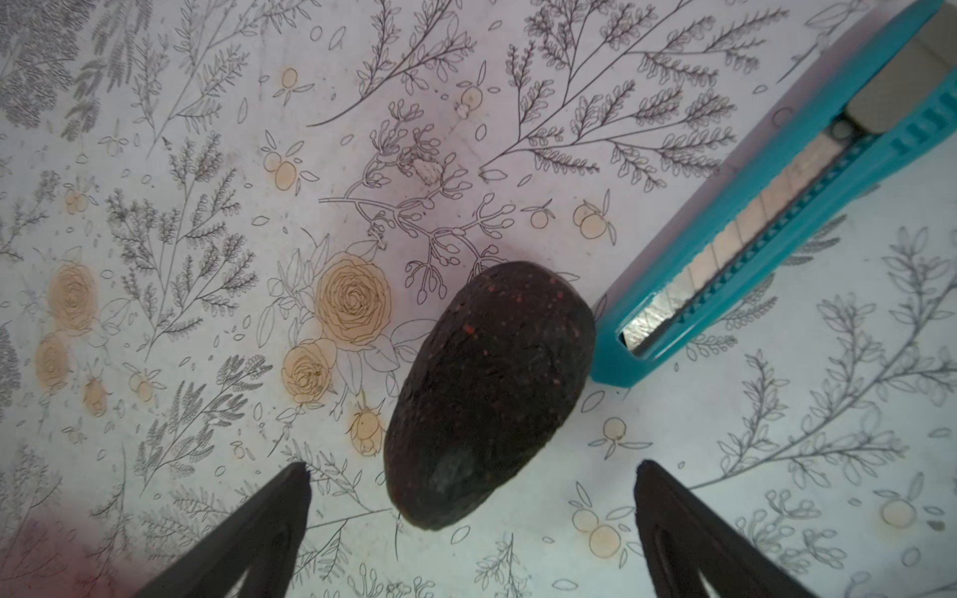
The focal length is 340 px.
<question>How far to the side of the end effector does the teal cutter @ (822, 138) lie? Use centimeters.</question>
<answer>11.3 to the right</answer>
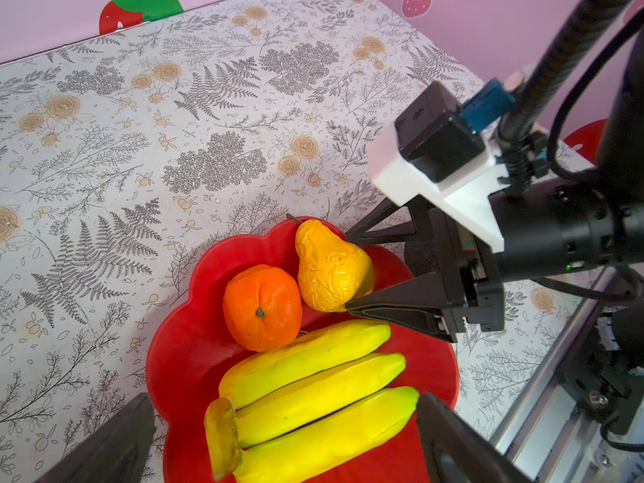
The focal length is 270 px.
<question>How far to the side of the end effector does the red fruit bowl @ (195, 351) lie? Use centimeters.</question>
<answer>7.9 to the left</answer>
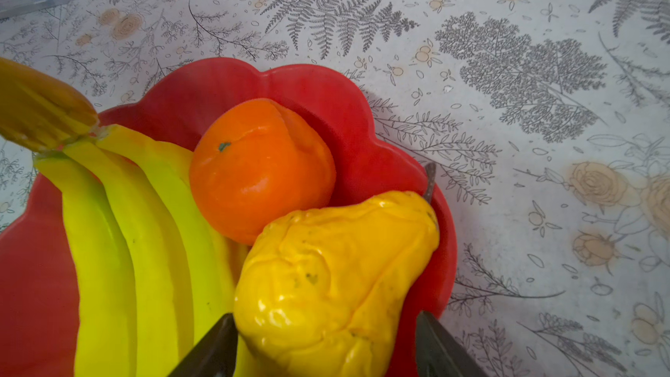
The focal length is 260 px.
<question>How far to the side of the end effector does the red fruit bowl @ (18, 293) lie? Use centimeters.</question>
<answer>17.8 to the left</answer>
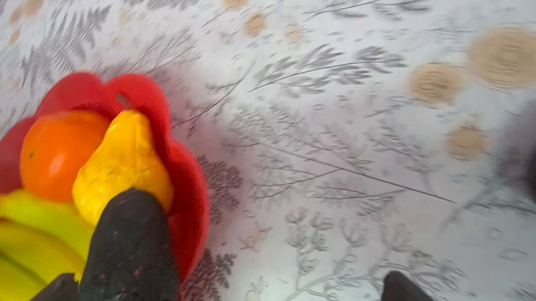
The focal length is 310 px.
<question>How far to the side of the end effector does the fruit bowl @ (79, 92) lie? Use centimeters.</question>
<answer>13.5 to the left</answer>
